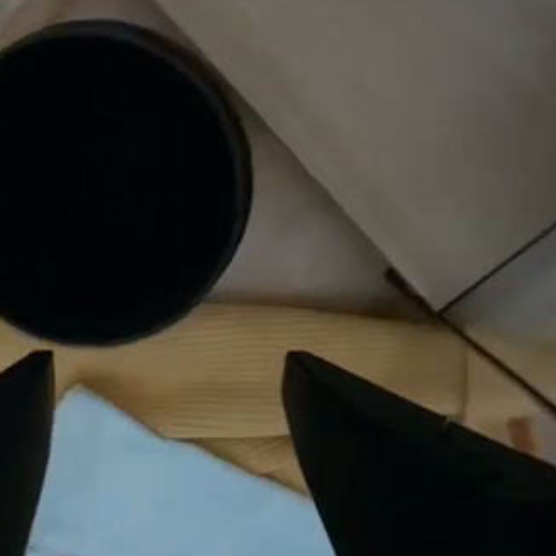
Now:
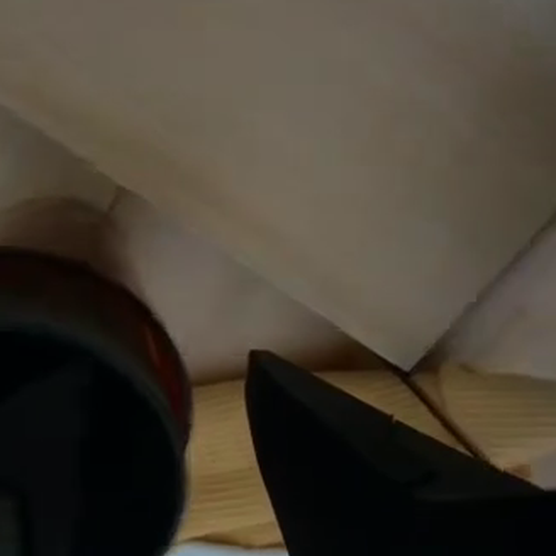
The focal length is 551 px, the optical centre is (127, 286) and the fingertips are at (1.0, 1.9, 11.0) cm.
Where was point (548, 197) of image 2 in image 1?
out of view
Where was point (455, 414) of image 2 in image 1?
[470, 366]
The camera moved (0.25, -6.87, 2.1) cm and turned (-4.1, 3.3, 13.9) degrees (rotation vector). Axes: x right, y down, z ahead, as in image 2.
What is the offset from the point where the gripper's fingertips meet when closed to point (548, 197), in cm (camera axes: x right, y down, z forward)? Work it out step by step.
In image 1: out of view, so can't triangulate
Depth by eye: about 19.9 cm
Right of the camera: about 15.4 cm
Down from the camera: about -3.3 cm
Offset = (right, down, depth) - fingertips = (15.4, -3.3, 19.9) - (1.0, 1.9, 11.0) = (14.4, -5.2, 8.9) cm
Between the fingers? no
